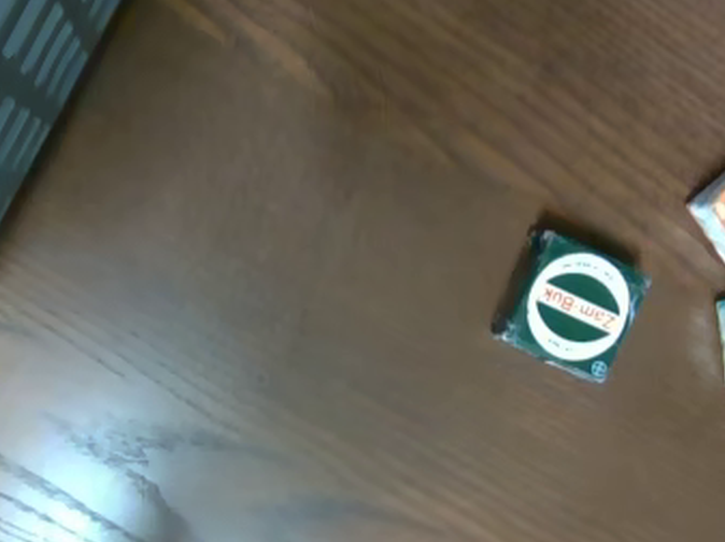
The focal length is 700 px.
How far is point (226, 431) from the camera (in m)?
0.382
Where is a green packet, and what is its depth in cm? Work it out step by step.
Pixel: (569, 315)
Endpoints: (546, 359), (594, 251)
Size in pixels = √((594 - 546)² + (359 - 251)²) = 118 px
True size ≈ 6.1 cm
Distance = focal length · true size / size in pixels = 700 · 6.1 / 118 = 36.2 cm
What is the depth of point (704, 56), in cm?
37.8
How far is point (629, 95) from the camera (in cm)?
37.7
